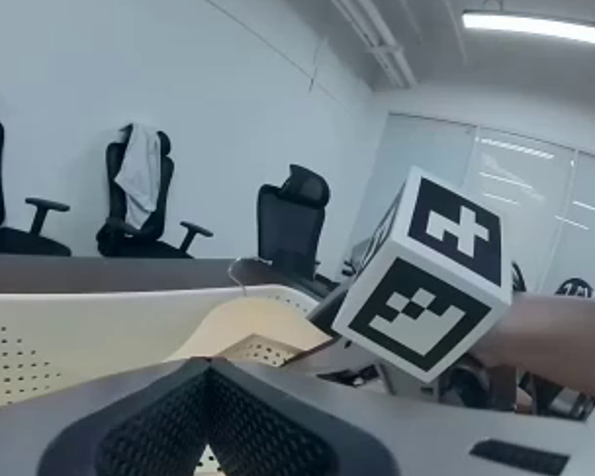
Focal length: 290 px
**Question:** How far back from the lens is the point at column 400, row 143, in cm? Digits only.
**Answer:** 360.0

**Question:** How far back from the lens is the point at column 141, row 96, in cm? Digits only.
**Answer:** 148.5

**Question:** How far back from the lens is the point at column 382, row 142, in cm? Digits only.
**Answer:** 370.6

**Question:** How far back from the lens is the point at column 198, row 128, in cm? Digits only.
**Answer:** 187.3

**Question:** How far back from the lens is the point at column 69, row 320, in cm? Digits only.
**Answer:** 16.3

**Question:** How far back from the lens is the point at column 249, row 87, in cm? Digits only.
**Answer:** 211.6

